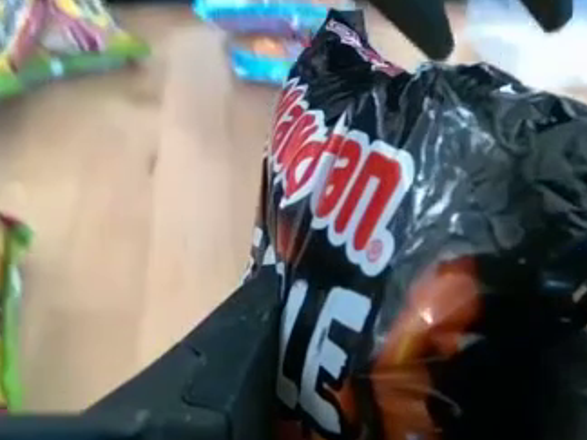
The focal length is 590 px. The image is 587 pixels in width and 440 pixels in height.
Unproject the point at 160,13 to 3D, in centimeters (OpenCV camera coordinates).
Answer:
(-13.1, -20.4, 57.6)

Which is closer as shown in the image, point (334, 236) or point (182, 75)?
point (334, 236)

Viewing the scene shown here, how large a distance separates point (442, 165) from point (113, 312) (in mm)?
244

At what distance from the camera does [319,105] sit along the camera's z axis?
106 mm

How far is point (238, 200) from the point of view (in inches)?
14.19

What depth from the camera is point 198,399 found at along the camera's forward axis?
0.062 metres

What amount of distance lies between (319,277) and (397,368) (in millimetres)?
18

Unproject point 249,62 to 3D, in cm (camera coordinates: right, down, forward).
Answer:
(-3.4, -12.2, 45.4)

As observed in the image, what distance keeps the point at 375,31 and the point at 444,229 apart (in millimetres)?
520

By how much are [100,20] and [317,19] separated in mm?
184

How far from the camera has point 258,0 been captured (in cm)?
42.8

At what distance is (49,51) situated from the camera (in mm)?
454

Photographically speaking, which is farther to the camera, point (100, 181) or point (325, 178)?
point (100, 181)

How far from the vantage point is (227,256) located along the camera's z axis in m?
0.324

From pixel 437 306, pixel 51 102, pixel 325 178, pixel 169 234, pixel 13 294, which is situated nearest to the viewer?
pixel 437 306

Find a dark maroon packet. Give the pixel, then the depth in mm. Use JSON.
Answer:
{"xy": [444, 272], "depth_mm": 70}

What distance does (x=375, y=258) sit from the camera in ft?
0.257

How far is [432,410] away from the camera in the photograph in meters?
0.073
